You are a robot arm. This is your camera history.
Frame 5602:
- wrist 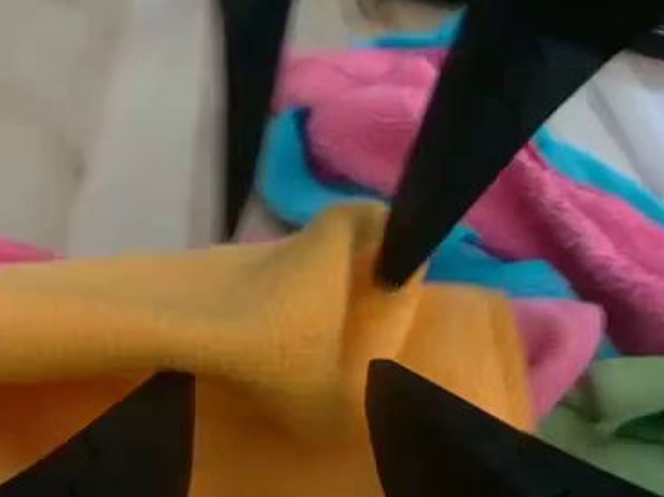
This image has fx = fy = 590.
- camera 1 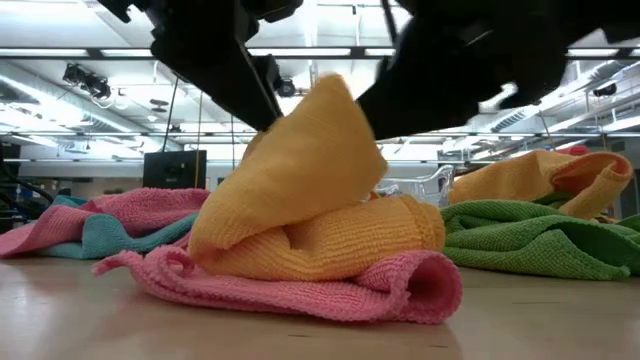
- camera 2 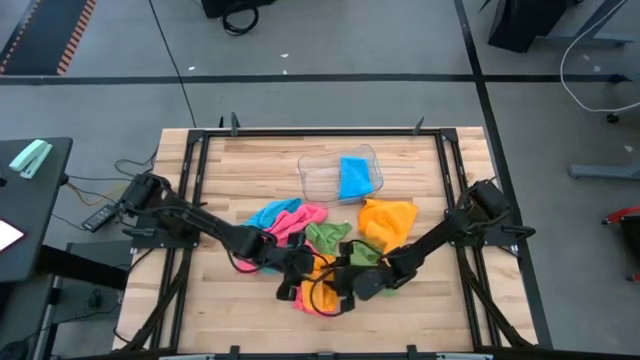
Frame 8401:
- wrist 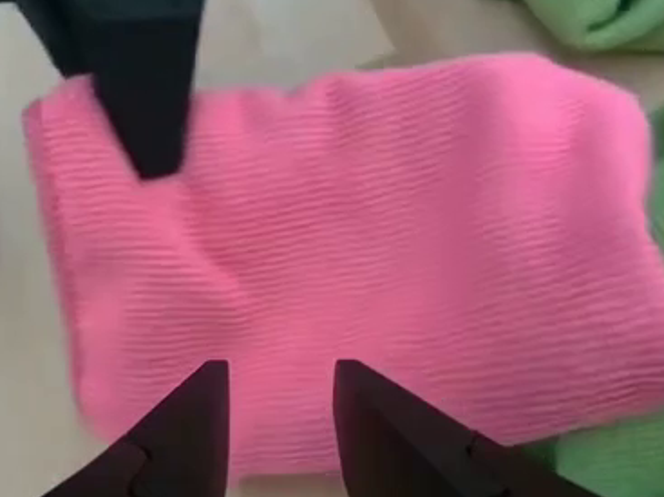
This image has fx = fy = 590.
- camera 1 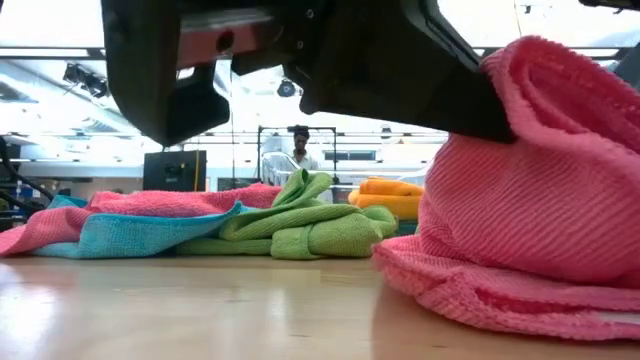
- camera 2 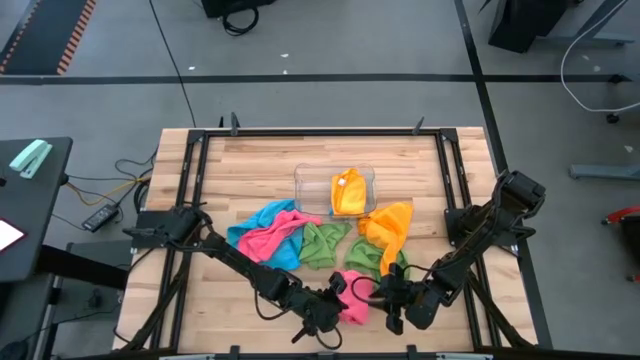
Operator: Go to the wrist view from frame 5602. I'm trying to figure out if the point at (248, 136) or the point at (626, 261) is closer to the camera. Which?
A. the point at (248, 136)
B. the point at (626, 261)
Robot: A
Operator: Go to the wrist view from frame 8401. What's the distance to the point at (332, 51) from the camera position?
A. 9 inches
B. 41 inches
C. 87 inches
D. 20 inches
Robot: A
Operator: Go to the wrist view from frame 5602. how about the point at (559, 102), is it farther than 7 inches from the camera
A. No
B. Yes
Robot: A
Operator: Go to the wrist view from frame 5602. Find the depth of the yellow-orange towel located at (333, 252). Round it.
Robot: 5 inches
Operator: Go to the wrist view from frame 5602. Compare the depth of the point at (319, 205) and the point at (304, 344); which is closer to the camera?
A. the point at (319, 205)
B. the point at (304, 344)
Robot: B
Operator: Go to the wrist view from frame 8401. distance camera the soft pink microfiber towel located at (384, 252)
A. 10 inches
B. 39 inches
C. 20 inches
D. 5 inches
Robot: D
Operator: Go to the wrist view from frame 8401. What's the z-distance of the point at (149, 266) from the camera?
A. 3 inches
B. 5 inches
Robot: B
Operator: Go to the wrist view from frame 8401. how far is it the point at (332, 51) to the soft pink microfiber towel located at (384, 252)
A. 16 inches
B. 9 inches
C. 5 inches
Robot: C
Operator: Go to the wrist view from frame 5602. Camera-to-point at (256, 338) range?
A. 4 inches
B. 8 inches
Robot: A
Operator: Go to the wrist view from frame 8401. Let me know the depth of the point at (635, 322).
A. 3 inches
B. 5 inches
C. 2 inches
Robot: B
